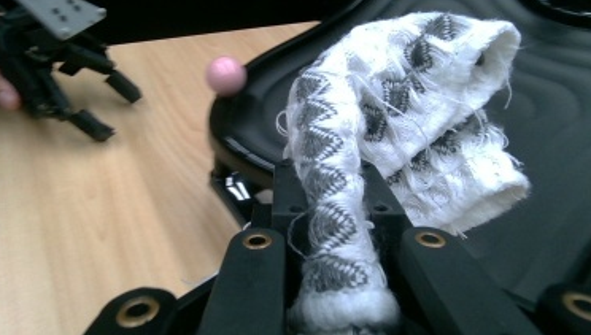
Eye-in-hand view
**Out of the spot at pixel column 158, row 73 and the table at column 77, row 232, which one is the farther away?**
the spot at pixel column 158, row 73

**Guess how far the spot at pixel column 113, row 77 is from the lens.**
0.394 metres

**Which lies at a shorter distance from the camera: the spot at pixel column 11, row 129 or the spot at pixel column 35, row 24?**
the spot at pixel column 35, row 24

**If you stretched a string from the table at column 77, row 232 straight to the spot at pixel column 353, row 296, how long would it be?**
0.311 metres

